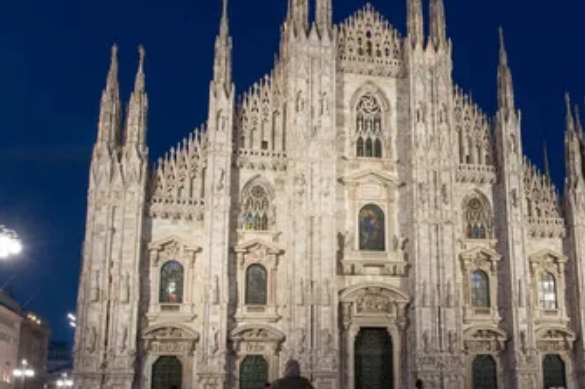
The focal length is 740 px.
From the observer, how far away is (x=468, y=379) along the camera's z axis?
134 feet

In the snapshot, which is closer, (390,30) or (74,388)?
(74,388)

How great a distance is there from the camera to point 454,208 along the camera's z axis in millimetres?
41967

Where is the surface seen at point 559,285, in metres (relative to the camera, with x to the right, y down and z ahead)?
(16.24, 5.49, 43.21)

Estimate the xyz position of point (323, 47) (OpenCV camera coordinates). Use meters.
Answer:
(1.88, -8.51, 43.50)

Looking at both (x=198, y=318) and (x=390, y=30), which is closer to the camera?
(x=198, y=318)

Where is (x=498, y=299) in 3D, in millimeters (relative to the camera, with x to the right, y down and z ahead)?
(12171, 6179, 42358)

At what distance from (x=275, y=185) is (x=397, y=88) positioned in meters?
9.94

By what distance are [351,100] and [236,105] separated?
6.81 m

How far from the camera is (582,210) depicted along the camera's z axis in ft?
143

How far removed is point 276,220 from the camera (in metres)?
41.5

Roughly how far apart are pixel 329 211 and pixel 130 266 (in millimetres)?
10813

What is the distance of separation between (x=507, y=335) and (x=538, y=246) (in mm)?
6055

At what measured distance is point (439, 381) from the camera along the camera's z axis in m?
38.6

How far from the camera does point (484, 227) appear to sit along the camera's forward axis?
4374 centimetres

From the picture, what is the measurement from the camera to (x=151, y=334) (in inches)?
1522

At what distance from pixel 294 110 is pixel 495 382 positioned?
19.5 m

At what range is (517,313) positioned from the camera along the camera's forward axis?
40.8 meters

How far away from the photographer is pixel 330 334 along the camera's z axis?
38879 mm

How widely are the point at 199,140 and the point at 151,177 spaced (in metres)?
3.38
